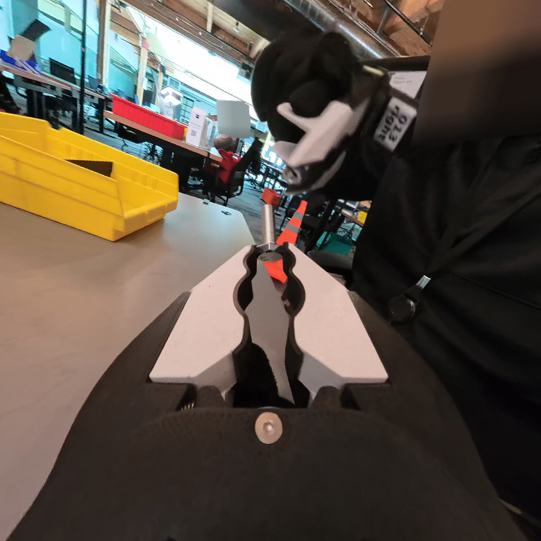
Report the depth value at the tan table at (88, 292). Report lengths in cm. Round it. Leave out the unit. 26
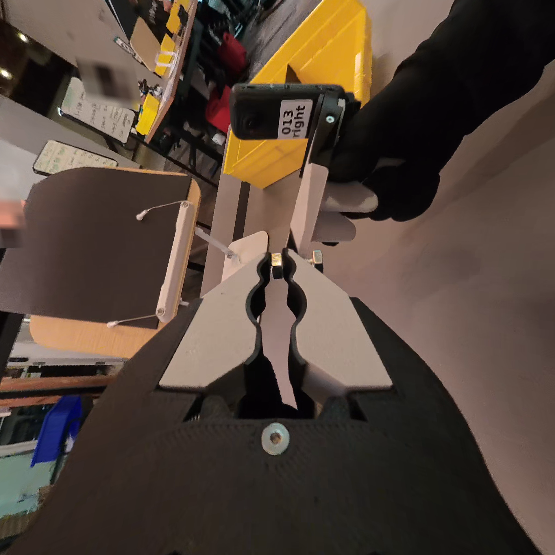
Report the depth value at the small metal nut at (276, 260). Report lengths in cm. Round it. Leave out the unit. 14
